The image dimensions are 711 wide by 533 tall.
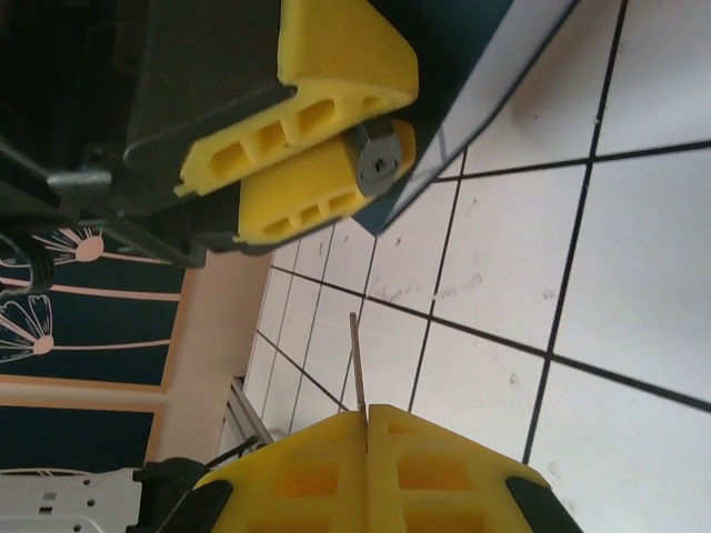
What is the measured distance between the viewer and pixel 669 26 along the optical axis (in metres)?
0.195

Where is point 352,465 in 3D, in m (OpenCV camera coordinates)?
(0.000, 0.030, 0.067)

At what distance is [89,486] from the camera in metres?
0.356

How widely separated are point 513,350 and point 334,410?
0.695 feet

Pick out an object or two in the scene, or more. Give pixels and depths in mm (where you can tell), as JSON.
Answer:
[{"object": "padlock", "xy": [377, 163], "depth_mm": 126}, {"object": "key", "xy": [356, 364]}]

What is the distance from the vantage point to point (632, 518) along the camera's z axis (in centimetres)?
17.1

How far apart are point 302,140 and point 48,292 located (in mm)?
653

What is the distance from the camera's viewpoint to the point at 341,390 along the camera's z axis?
398 millimetres

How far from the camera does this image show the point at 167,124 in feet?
0.290

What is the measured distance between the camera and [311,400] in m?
0.449

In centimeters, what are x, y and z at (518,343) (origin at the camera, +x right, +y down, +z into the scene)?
(8.8, 3.9, 23.6)

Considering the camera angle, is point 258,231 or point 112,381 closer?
point 258,231

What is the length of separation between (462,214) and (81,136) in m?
0.240

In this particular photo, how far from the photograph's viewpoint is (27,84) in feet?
0.306

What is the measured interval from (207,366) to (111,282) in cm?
19.7

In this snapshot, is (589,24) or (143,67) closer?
(143,67)

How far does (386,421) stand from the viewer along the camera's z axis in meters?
0.082

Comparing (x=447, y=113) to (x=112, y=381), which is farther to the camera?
(x=112, y=381)
